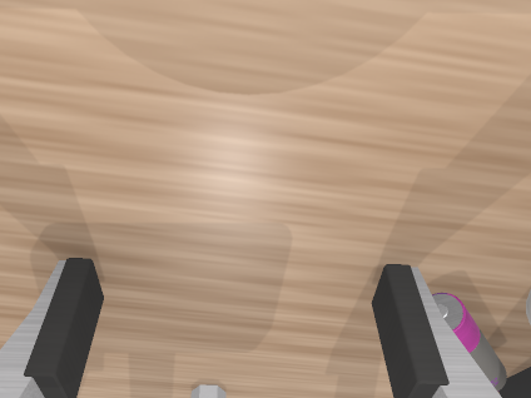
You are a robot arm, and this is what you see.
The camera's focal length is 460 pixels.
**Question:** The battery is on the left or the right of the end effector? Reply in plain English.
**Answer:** I'm going with right.

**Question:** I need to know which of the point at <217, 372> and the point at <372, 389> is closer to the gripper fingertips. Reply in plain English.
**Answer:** It would be the point at <217, 372>.

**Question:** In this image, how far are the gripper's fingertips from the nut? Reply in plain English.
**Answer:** The fingertips are 8.0 centimetres from the nut.

